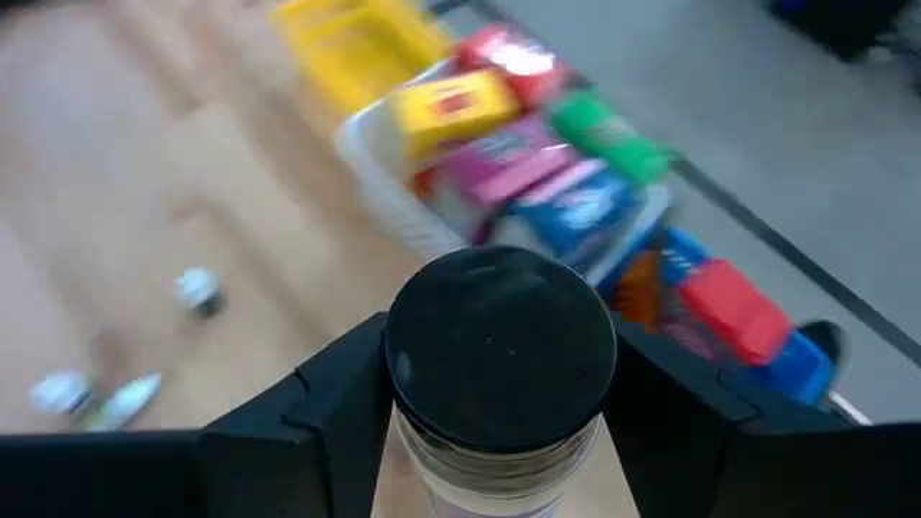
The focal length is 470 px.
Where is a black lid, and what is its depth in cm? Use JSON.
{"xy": [500, 338], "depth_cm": 8.8}
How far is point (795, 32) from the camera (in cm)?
210.2
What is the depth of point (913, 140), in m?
1.855
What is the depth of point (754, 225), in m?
1.547
